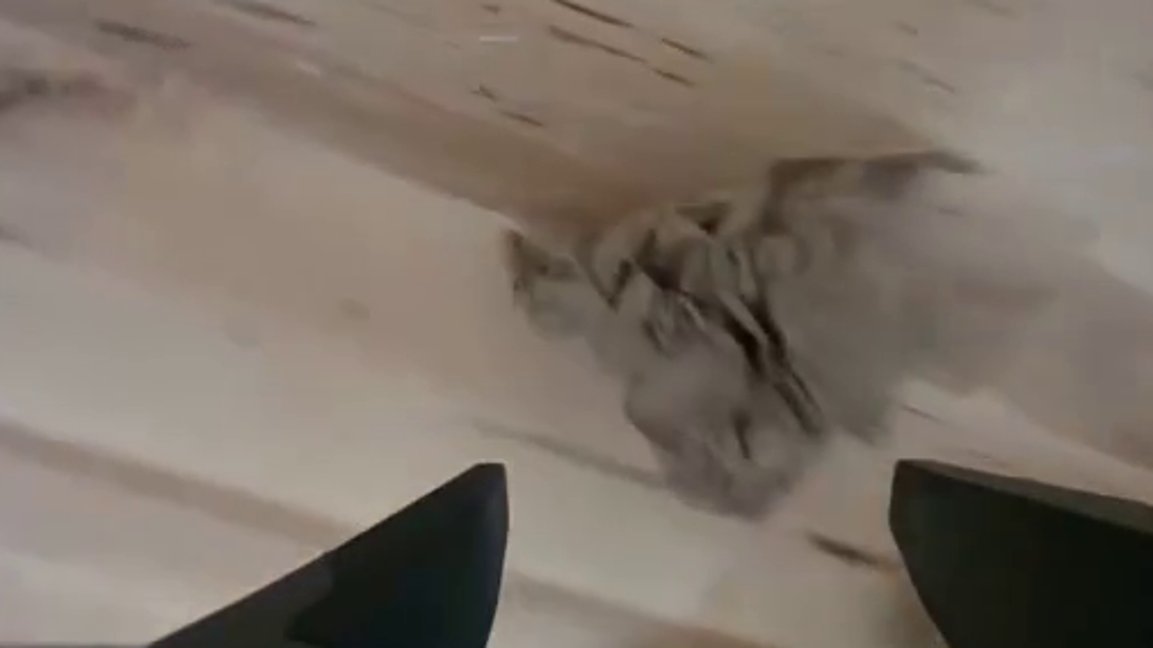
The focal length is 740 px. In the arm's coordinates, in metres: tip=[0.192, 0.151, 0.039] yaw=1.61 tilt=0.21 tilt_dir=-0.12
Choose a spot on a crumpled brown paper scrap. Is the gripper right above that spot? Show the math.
Crumpled brown paper scrap: pixel (729, 338)
Where the gripper would land: (689, 331)
Offset right in the picture ≈ 0.008 m
Offset up in the picture ≈ -0.001 m
Picture right, in the arm's axes = (cos(yaw), sin(yaw)) = (cos(1.61), sin(1.61)) = (-0.039, 0.999)
Picture up, in the arm's axes = (-sin(yaw), cos(yaw)) = (-0.999, -0.039)
Move = offset right × picture right + offset up × picture up = 0.008 × (-0.039, 0.999) + (-0.001) × (-0.999, -0.039) = (0.001, 0.008) m
Goal = tip + move = (0.192, 0.151) + (0.001, 0.008) = (0.193, 0.159) m
Distance to move = √(0.001² + 0.008²) = 0.008 m
Lined up (within 0.02 m)? 0.008 < 0.02, so yes
